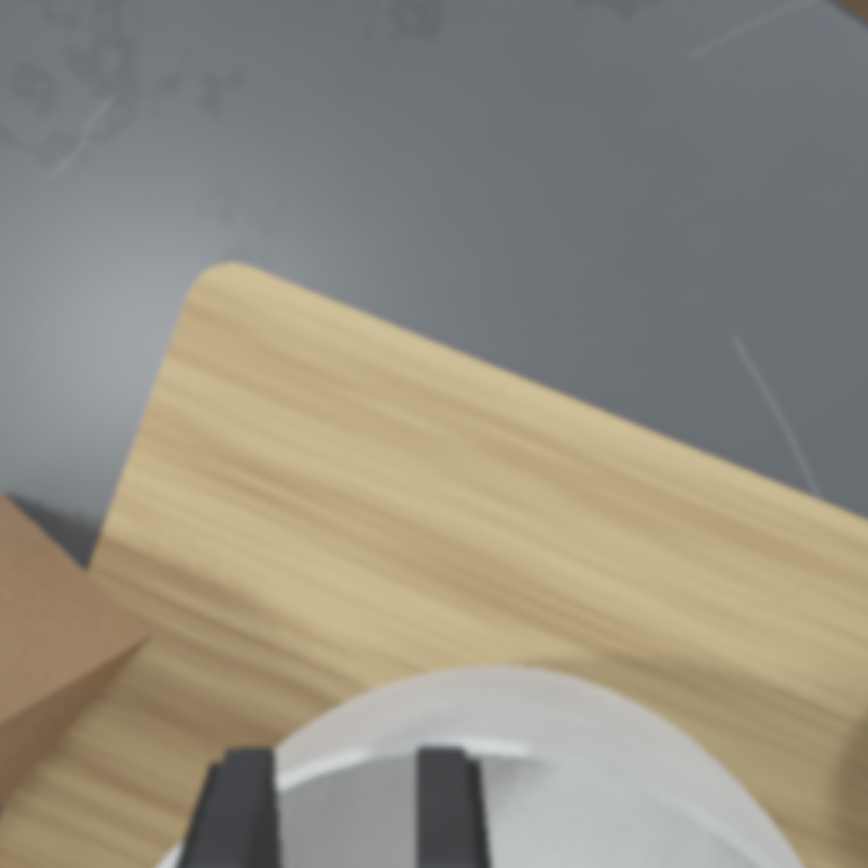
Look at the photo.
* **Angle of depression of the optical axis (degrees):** 83
